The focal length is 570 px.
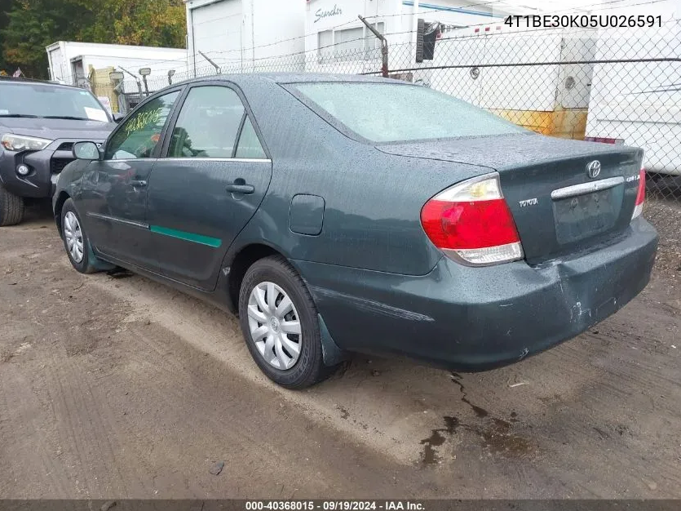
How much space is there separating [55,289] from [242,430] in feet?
9.14

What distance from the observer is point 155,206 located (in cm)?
364

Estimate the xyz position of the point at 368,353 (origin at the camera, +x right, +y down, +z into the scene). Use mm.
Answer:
(126, 447, 2592)

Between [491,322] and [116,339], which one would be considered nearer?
[491,322]

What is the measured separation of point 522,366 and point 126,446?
215 centimetres

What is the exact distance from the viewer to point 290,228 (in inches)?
106

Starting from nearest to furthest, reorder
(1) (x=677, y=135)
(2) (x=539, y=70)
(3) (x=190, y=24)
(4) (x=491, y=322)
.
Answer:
(4) (x=491, y=322), (1) (x=677, y=135), (2) (x=539, y=70), (3) (x=190, y=24)

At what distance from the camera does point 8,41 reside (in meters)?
30.0

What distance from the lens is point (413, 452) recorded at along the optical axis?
8.35 ft

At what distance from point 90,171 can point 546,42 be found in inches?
235

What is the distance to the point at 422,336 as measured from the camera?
2.30 meters

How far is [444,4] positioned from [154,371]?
33.4ft

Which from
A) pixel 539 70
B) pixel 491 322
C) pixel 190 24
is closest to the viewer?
pixel 491 322

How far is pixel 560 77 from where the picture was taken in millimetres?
7628

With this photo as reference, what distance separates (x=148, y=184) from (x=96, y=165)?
96cm

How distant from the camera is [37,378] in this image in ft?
10.6

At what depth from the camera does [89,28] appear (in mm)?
29485

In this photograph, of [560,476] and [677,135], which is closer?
[560,476]

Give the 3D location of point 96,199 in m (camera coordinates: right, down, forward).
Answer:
(-1.86, -0.43, 4.34)

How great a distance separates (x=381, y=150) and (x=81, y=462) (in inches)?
75.1

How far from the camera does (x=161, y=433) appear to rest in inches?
107

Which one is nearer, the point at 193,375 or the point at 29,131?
the point at 193,375

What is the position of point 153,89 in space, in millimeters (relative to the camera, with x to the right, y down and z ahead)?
(-6202, -5509, 18884)
